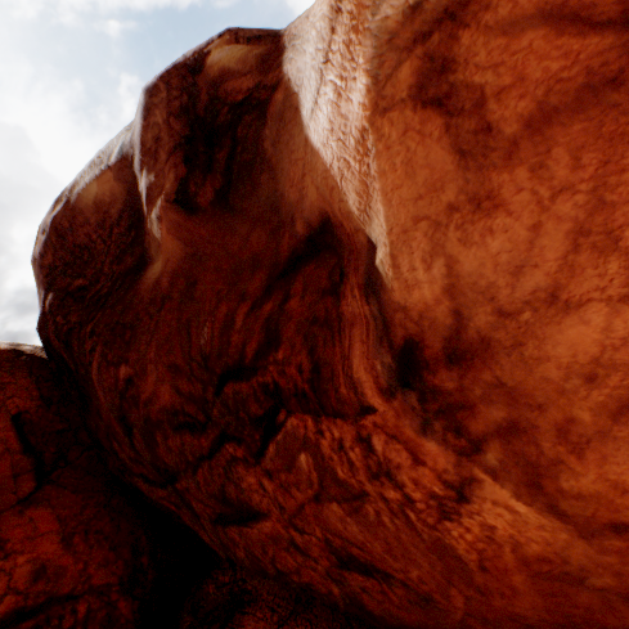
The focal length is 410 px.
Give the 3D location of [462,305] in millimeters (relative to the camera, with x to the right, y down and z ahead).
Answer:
(1374, -73, 3820)

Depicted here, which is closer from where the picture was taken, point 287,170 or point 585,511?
point 585,511

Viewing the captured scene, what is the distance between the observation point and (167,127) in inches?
311

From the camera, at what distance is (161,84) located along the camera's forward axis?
27.0ft

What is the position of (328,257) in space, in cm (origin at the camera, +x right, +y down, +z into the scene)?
(20, -78, 585)

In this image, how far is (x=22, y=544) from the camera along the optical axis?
8.49m

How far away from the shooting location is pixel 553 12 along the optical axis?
332 centimetres

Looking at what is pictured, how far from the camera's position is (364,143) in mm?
4293

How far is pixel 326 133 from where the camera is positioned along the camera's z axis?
507 cm

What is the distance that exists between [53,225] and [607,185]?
41.7 feet

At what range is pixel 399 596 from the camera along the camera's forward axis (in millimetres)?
5909

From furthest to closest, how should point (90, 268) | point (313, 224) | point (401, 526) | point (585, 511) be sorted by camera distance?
1. point (90, 268)
2. point (313, 224)
3. point (401, 526)
4. point (585, 511)

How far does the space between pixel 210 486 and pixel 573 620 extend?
568 centimetres

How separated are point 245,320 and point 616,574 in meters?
5.23

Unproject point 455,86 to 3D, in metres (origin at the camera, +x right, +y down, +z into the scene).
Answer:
(1.22, -1.94, 3.69)

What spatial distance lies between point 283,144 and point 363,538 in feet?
18.6

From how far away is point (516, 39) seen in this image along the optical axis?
3.41m

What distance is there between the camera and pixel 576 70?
3.16 meters

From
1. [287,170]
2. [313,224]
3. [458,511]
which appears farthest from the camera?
[287,170]

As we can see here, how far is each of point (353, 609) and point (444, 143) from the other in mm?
7291

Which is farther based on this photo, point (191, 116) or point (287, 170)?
point (191, 116)

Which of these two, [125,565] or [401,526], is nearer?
[401,526]

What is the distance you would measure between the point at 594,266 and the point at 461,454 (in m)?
2.14
